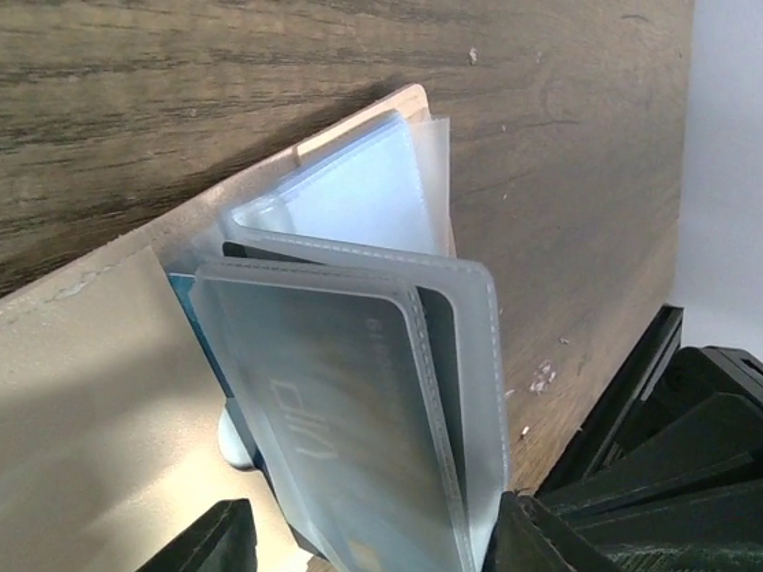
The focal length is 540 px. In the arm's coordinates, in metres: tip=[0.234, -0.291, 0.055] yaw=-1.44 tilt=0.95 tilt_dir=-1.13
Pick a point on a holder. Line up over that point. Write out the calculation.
Holder: pixel (51, 453)
Going straight down, the gripper lands at: (218, 466)
Error right in the picture: about -0.033 m
Error up in the picture: about 0.014 m
Picture right, in the arm's axes = (cos(yaw), sin(yaw)) = (cos(-1.44), sin(-1.44)) = (0.130, -0.991)
Picture up, in the arm's axes = (-sin(yaw), cos(yaw)) = (0.991, 0.130)
Move = error right * picture right + error up * picture up = -0.033 * (0.130, -0.991) + 0.014 * (0.991, 0.130) = (0.010, 0.035) m
New position = tip + move = (0.234, -0.291) + (0.010, 0.035) = (0.244, -0.256) m
Length of the move = sqrt(0.010^2 + 0.035^2) = 0.036 m
Lined up before the move (within 0.02 m)? 0.036 >= 0.02, so no
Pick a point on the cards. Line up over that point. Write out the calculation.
Cards: pixel (341, 453)
Going straight down, the gripper lands at: (218, 466)
Error right in the picture: about 0.008 m
Error up in the picture: about 0.008 m
Picture right, in the arm's axes = (cos(yaw), sin(yaw)) = (cos(-1.44), sin(-1.44)) = (0.130, -0.991)
Picture up, in the arm's axes = (-sin(yaw), cos(yaw)) = (0.991, 0.130)
Move = error right * picture right + error up * picture up = 0.008 * (0.130, -0.991) + 0.008 * (0.991, 0.130) = (0.009, -0.007) m
New position = tip + move = (0.234, -0.291) + (0.009, -0.007) = (0.243, -0.298) m
Length of the move = sqrt(0.009^2 + (-0.007)^2) = 0.011 m
Lined up before the move (within 0.02 m)? 0.011 < 0.02, so yes
